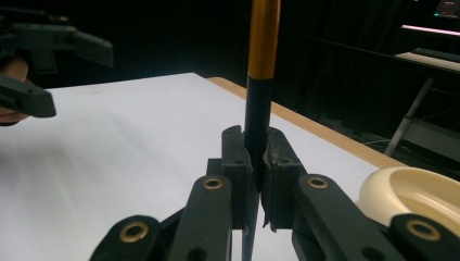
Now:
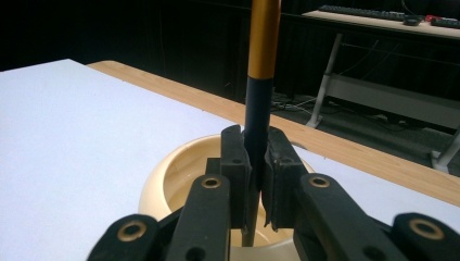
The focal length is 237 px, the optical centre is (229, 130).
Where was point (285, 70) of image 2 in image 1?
[357, 105]
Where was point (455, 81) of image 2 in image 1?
out of view
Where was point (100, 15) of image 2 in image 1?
[199, 35]
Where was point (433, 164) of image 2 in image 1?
out of view
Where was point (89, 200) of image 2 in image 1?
hidden
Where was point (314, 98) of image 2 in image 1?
[385, 139]
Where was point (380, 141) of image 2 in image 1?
out of view
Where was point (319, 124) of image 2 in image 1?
hidden
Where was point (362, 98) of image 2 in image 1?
[448, 149]
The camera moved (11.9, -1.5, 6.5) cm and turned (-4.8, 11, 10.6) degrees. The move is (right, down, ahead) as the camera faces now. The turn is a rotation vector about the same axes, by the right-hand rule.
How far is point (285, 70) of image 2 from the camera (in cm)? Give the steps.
In image 1: (357, 105)
Lens distortion: small
With the camera's turn undone = (357, 105) rotated by (4.8, -11, -10.6) degrees = (297, 70)
Disparity in x = 297 - 285 = 12 px
Pixels from centre = 297 - 229 = 68 px
Depth = (focal length * move right - pixels from centre * move ahead) / disparity = (237 * 11.9 - 68 * 6.5) / 12 = (2820.3 - 442) / 12 = 2378.3 / 12 = 198.2 cm
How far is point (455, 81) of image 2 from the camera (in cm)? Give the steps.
In image 1: out of view, so can't triangulate
Depth ~ 130.7 cm
